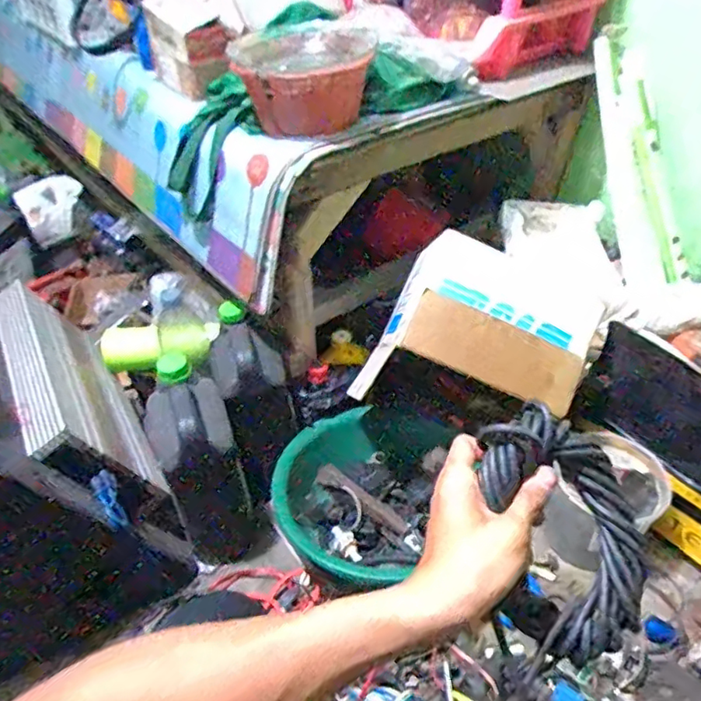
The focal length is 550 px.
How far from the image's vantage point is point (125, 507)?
2.710ft

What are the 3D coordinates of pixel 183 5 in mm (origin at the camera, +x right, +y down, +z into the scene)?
(-275, -569, 913)

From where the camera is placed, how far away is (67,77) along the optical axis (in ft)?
3.827

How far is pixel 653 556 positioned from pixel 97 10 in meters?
1.384

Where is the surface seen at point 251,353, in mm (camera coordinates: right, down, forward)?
(-161, 4, 896)

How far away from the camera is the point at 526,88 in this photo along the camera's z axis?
91.8cm

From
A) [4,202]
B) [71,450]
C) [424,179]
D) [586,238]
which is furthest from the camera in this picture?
[4,202]

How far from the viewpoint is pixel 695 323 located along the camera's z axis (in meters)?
0.950

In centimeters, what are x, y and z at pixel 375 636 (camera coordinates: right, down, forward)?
(1.5, 17.5, 33.7)

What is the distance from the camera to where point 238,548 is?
93.6cm

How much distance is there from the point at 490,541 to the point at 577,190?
0.966 meters

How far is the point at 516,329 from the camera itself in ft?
2.604

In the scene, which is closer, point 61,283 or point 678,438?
point 678,438

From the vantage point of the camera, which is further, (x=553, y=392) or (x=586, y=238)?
(x=586, y=238)

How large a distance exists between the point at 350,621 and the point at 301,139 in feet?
2.063

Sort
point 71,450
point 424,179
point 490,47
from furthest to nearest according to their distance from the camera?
point 424,179
point 490,47
point 71,450

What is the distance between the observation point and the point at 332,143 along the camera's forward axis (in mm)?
760

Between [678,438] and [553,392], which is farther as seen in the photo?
[678,438]

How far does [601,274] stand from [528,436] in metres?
0.807

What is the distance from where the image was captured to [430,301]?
787mm

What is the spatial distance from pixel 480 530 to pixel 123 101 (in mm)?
1073

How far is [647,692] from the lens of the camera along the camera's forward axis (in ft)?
2.520

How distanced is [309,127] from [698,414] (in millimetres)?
738
